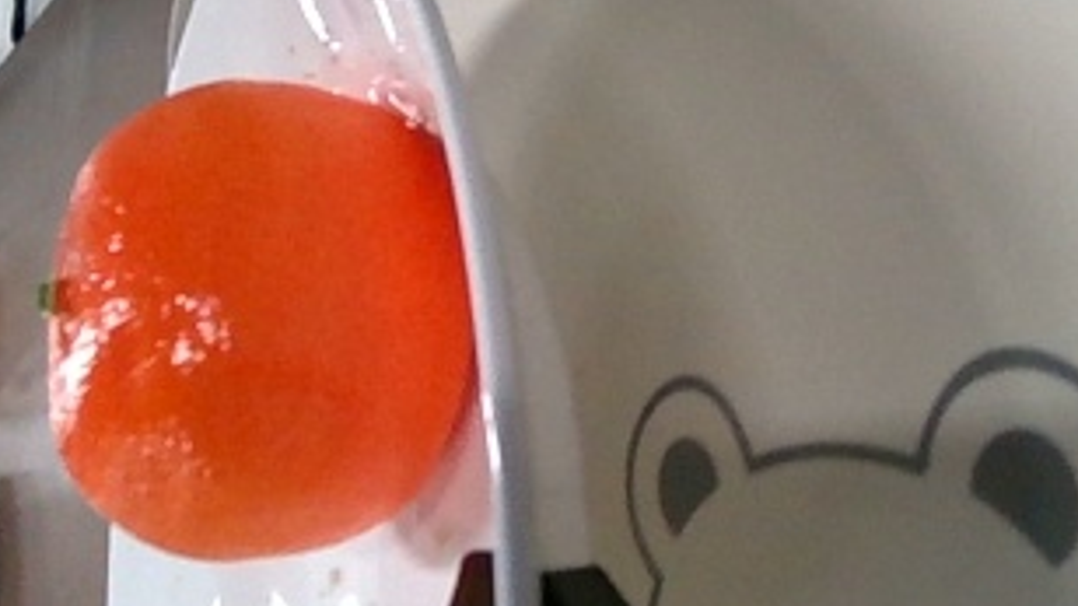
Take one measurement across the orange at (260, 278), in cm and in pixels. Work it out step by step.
True size ≈ 7.1 cm
Opposite edges: (260, 85), (260, 555)
Size in the image = 555 - 85 = 470 px
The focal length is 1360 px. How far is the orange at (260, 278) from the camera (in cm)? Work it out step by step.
Distance = focal length · true size / size in the image = 1360 · 7.1 / 470 = 20.5 cm
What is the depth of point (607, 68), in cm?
24.5
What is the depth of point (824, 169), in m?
0.197
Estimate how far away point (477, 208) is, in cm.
15.0
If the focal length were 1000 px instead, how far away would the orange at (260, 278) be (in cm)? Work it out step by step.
Distance = focal length · true size / size in the image = 1000 · 7.1 / 470 = 15.1 cm
